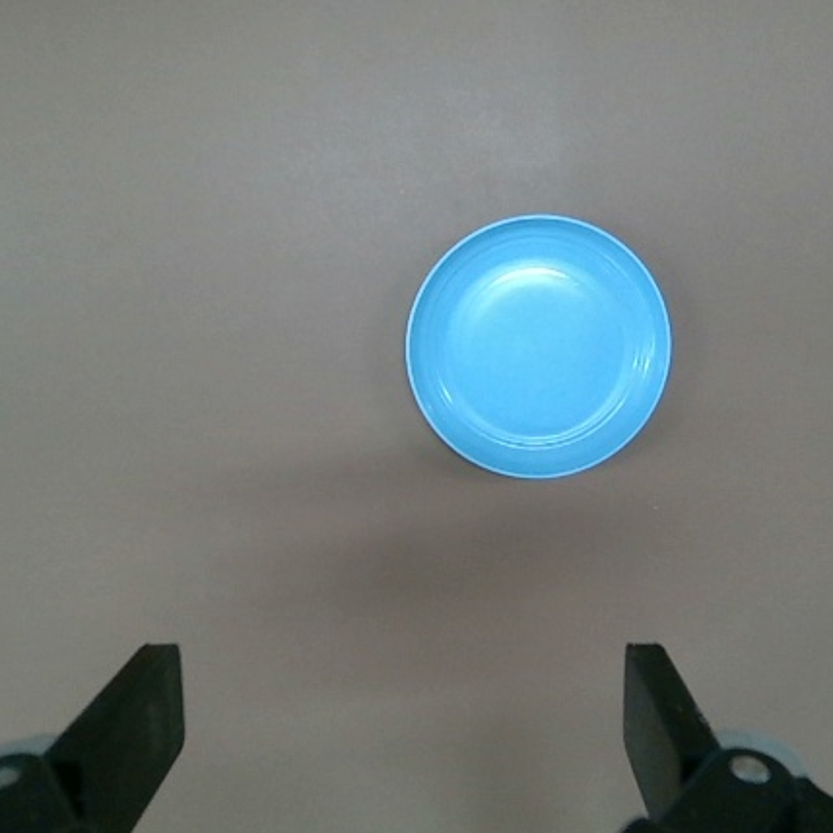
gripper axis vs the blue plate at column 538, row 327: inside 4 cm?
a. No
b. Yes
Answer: a
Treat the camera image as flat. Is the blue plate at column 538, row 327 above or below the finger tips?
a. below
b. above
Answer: b
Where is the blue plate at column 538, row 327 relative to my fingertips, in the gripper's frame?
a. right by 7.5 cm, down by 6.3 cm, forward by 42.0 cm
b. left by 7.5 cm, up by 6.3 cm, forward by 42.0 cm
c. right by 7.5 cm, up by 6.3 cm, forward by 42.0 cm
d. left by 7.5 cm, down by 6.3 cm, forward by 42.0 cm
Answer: c
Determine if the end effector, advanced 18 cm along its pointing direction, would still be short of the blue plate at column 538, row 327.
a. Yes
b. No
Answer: a
